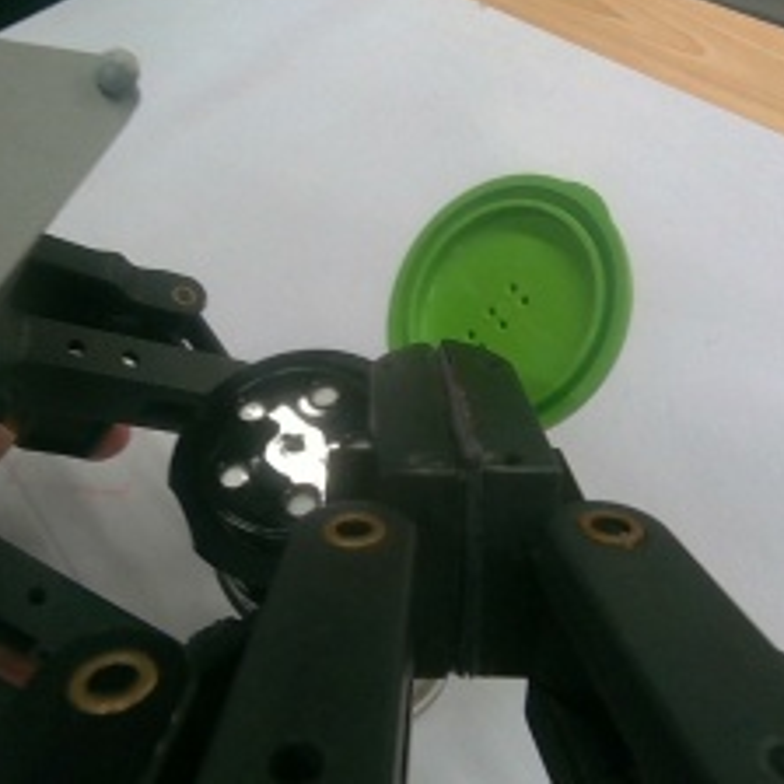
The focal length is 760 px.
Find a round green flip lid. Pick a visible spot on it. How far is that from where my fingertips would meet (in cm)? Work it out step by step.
Where the fingertips would meet: at (426, 407), depth ≈ 11.2 cm
Round green flip lid: at (512, 274), depth ≈ 12.3 cm
Forward = object depth - fingertip depth = 12.3 - 11.2 = 1.1 cm
Right of the fingertips ≈ 1.5 cm
Down from the fingertips ≈ -2.1 cm
Distance = √(forward² + right² + down²) = √(1.1² + 1.5² + (-2.1)²) = 2.8 cm
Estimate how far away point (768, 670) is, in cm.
6.3
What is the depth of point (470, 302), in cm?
12.8
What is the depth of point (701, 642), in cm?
6.6
